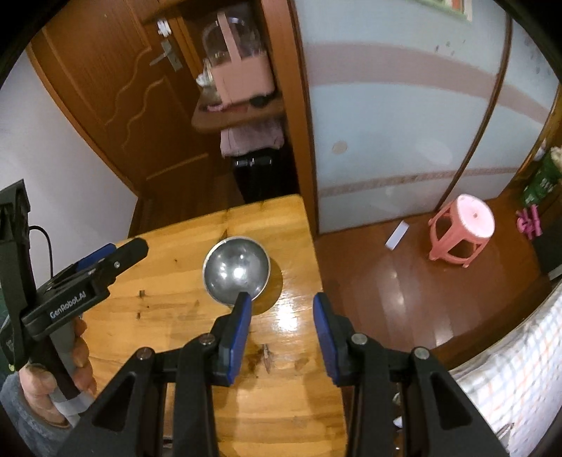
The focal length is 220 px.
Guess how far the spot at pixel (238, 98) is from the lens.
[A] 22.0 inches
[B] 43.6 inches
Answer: A
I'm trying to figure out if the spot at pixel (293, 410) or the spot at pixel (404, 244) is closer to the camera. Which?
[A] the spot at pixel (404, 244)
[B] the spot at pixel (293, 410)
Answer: B
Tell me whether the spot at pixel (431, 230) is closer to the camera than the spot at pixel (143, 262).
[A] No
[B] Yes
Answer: A
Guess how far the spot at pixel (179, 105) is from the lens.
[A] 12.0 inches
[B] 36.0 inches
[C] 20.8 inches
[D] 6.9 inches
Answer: B
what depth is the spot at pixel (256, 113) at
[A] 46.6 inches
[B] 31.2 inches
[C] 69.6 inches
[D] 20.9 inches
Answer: D
